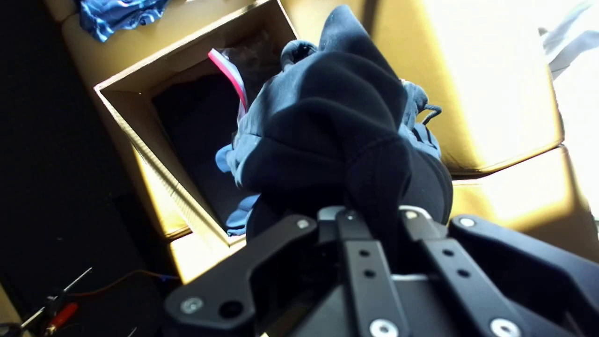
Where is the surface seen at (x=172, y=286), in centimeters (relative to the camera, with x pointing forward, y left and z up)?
(129.7, 48.6, -44.3)

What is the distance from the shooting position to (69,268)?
4.331 feet

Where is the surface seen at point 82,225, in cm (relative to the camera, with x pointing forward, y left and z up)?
(128.5, 81.9, -21.1)

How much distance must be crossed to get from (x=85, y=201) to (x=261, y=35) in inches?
39.18

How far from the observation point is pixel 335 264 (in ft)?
0.312

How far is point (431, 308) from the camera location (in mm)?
86

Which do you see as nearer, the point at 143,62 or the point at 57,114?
the point at 143,62

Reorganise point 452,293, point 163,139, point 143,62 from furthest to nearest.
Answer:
1. point 163,139
2. point 143,62
3. point 452,293

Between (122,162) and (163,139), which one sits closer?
(163,139)

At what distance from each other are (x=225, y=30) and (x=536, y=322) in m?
0.598

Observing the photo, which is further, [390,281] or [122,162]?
[122,162]

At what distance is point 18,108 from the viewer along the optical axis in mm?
1213

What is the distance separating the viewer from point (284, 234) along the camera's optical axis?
116 millimetres

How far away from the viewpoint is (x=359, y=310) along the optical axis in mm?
75

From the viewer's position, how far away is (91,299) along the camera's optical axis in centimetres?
135.0

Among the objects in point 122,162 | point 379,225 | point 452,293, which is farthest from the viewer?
point 122,162

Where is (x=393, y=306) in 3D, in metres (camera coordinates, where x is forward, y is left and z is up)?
(0.076, -0.020, -0.030)

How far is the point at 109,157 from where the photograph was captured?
4.054ft

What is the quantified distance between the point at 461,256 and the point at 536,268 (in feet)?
0.082

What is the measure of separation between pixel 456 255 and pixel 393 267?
0.038 m

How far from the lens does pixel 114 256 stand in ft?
4.304

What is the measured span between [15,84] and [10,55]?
0.311ft

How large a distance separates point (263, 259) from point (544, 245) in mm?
89
